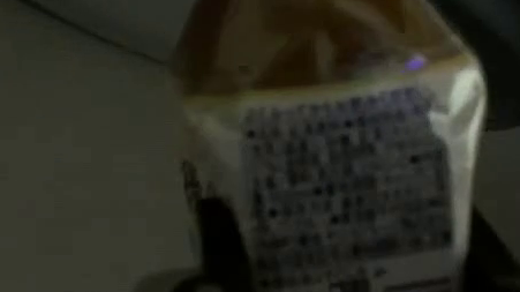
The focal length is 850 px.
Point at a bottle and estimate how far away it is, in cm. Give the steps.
Position in the image: (329, 81)
Edge pixels: (180, 95), (485, 95)
Size in pixels = 485 − 180 = 305 px
Real size ≈ 5.0 cm
Distance = focal length × real size / size in pixels = 850 × 5.0 / 305 = 13.9 cm
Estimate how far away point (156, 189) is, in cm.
42.7
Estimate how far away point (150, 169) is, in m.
0.43
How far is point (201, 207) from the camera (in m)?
0.15
